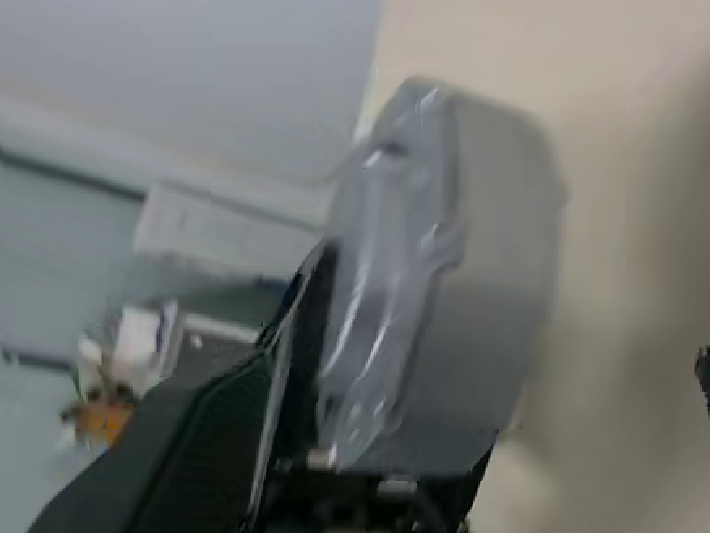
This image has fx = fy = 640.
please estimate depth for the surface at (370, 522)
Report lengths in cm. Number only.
16.0
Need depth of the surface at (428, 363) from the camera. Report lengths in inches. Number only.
3.6
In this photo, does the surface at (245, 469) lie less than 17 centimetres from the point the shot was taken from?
Yes.
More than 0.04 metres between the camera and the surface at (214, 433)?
Yes.
